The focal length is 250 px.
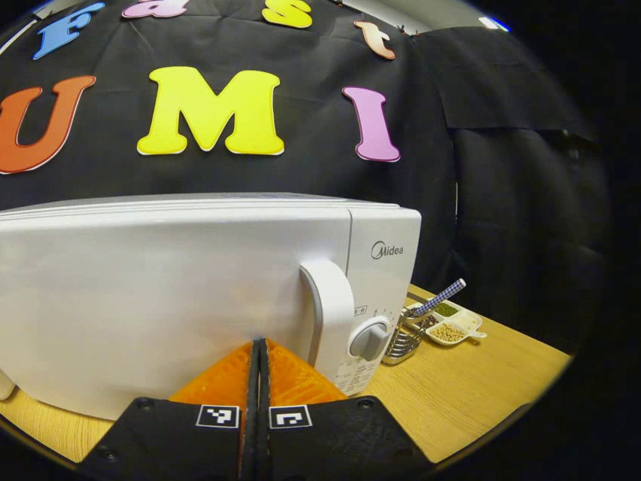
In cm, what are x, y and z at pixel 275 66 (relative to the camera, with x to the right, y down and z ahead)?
(-8.0, -52.3, 47.5)

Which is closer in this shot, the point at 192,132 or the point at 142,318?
the point at 142,318

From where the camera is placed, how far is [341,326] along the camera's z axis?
4.66 inches

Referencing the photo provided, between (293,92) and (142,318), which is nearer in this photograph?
(142,318)

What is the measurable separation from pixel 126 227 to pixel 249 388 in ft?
0.318

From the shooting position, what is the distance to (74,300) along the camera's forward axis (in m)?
0.067

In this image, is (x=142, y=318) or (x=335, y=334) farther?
(x=335, y=334)

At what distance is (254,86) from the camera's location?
0.458 metres

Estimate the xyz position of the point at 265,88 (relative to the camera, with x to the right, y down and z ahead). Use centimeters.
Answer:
(-10.9, -42.5, 47.1)

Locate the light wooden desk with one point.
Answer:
[462, 394]

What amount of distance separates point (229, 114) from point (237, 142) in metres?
0.082

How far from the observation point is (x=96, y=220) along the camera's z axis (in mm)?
71

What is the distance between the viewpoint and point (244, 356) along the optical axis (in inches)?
4.39

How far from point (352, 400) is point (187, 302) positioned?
0.090 metres

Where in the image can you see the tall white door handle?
(328, 318)

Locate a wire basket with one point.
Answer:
[402,340]

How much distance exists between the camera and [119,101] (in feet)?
0.975

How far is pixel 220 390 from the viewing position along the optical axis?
3.09 inches

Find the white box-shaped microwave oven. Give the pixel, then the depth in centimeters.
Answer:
(175, 295), 9.6 centimeters

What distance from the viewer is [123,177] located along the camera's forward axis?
34.4 cm

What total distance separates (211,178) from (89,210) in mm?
412
